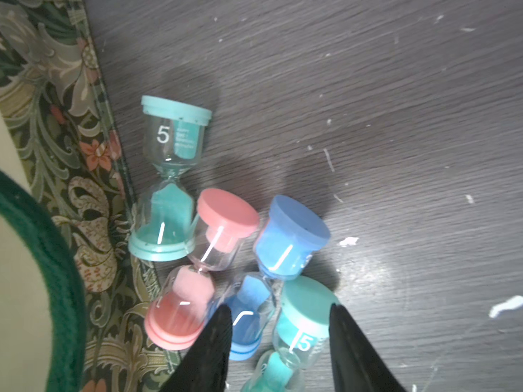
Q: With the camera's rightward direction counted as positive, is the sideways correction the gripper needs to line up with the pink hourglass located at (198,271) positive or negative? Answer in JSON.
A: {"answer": "negative"}
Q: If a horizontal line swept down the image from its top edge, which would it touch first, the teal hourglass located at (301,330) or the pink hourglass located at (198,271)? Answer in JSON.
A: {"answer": "the pink hourglass"}
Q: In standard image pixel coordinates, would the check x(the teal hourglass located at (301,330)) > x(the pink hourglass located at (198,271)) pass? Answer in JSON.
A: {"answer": "yes"}
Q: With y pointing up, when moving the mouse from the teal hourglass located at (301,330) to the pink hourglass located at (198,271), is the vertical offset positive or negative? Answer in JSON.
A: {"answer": "positive"}
